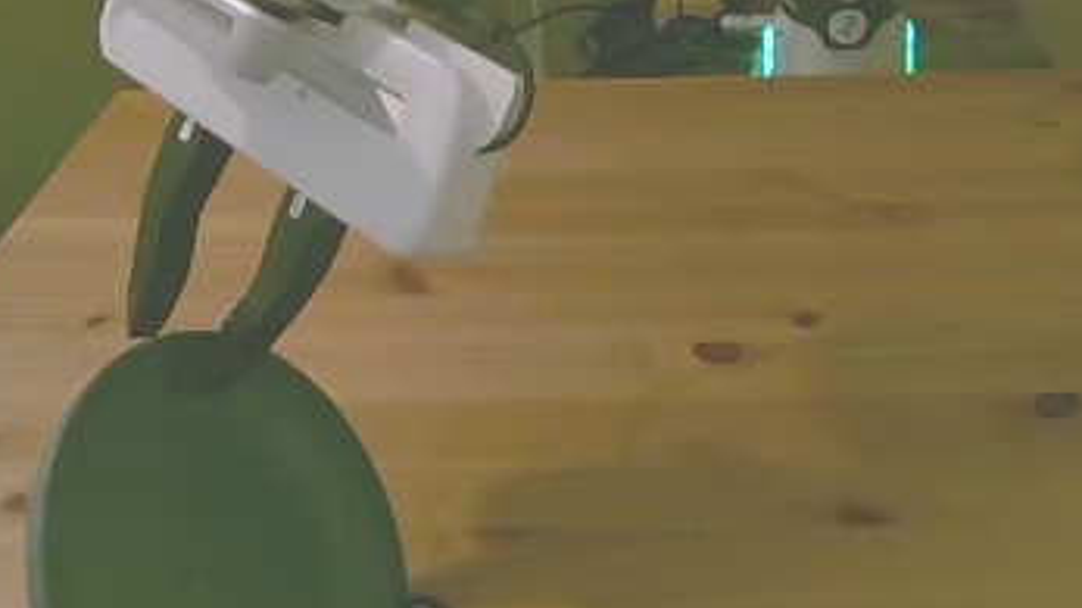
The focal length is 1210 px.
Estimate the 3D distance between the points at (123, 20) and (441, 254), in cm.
18.3
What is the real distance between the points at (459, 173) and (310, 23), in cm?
8.3
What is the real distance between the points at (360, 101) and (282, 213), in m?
0.059
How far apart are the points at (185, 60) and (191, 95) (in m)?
0.015
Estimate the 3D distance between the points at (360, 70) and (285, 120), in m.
0.038
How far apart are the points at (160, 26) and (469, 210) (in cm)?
16.3
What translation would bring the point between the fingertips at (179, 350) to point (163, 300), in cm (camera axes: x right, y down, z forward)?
-1.3, -1.9, 1.5
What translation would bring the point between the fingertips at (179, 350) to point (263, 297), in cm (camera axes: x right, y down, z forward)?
4.6, -2.6, -3.4
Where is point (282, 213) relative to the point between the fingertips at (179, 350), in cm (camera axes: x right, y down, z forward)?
5.4, -5.9, -3.5
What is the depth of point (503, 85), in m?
0.437
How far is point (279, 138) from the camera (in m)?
0.465
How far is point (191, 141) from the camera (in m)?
0.496
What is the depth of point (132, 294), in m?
0.506
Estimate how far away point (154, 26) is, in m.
0.500
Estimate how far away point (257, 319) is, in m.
0.474
